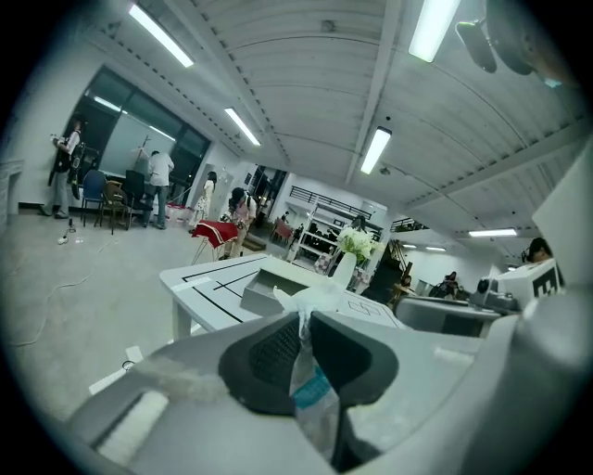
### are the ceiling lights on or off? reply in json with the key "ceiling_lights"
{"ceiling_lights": "on"}

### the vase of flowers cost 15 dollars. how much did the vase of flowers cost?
15 dollars

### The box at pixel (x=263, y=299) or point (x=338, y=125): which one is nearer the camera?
The box at pixel (x=263, y=299)

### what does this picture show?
a fisheye view from a gripper in a big white room, with a table and flowers in front and several people in the background.

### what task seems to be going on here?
the gripper seems to be handling a thin, pale plastic-looking item by the white table.

